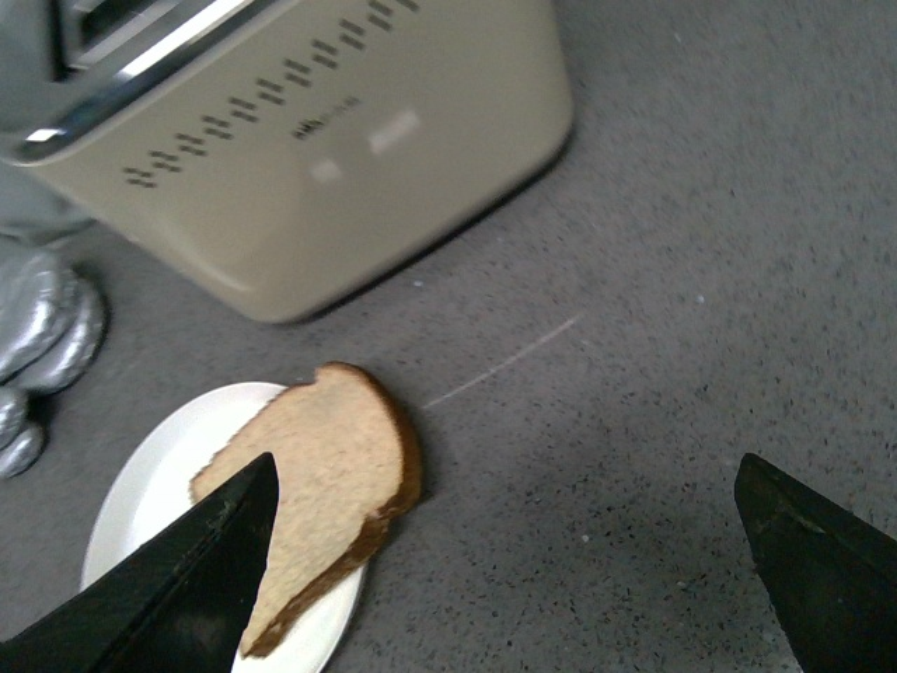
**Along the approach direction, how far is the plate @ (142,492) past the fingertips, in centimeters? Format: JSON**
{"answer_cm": 17.4}

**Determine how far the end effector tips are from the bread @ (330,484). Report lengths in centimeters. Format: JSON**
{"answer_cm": 19.2}

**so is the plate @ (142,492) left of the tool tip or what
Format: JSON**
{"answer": true}

